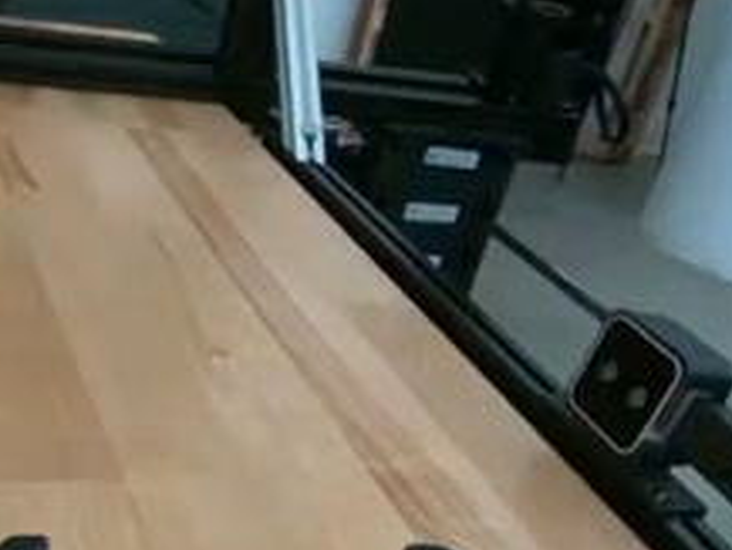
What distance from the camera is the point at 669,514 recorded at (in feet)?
1.364

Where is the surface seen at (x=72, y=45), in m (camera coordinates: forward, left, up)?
(0.733, 0.198, 0.155)

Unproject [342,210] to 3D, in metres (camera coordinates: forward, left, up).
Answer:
(0.633, 0.016, 0.035)

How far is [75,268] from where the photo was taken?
481 mm

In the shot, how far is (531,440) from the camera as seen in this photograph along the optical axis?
17.87 inches

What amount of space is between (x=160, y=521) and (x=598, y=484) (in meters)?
0.187

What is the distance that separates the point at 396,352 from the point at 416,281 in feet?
0.290

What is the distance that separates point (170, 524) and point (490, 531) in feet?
0.370

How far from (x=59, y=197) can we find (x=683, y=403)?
1.005 ft

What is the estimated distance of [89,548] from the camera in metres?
0.311

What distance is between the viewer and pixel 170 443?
376 millimetres

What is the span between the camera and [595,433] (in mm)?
456

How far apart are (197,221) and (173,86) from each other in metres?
0.217

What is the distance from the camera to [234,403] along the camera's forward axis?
41.3 cm

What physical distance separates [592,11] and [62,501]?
24.23 inches

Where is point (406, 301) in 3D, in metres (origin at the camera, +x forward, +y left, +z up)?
(0.545, -0.017, -0.014)

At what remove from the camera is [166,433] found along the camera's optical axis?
14.95 inches

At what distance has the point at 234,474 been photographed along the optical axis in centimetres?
36.9
